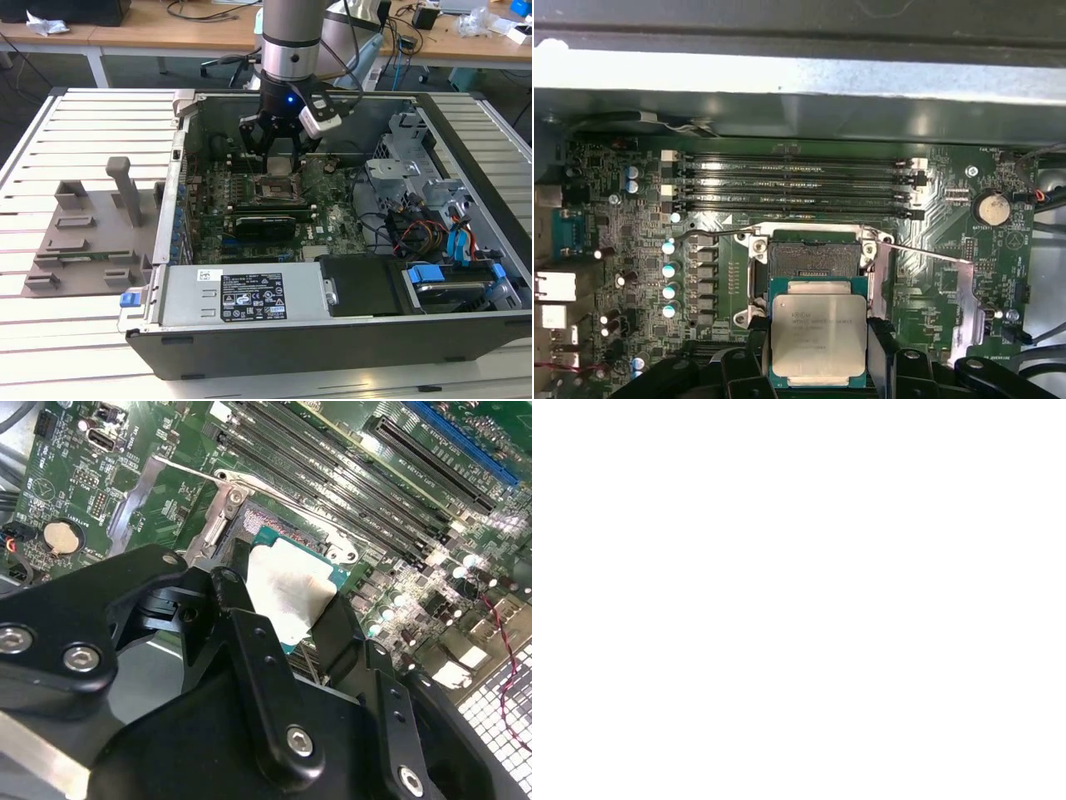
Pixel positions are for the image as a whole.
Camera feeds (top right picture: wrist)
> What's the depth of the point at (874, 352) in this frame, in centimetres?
13.1 cm
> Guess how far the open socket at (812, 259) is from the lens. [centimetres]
21.3 cm
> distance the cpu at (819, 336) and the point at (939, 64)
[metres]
0.119 m
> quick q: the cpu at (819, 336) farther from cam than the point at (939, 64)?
Yes
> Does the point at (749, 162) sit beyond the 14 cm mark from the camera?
Yes
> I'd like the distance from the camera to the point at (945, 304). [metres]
0.220 m
